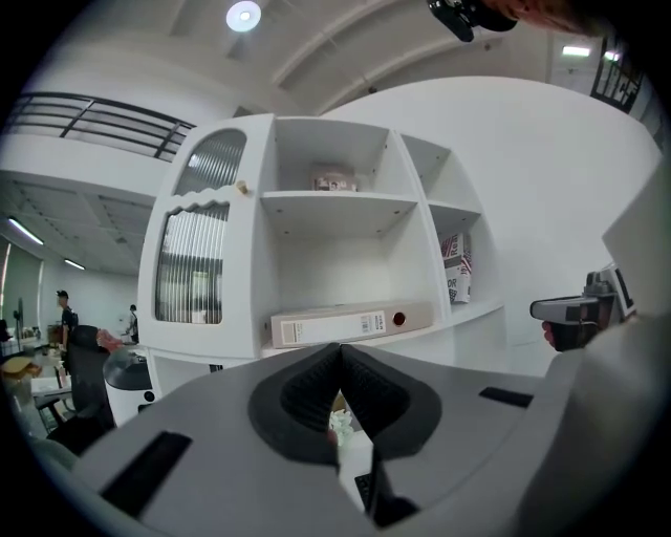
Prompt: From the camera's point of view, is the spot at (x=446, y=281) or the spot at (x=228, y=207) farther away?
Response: the spot at (x=446, y=281)

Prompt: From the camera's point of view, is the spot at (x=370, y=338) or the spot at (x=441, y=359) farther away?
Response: the spot at (x=441, y=359)

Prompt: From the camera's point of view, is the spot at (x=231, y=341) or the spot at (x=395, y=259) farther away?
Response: the spot at (x=395, y=259)

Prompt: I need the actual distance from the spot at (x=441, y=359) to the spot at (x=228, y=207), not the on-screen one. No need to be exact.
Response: 92 cm

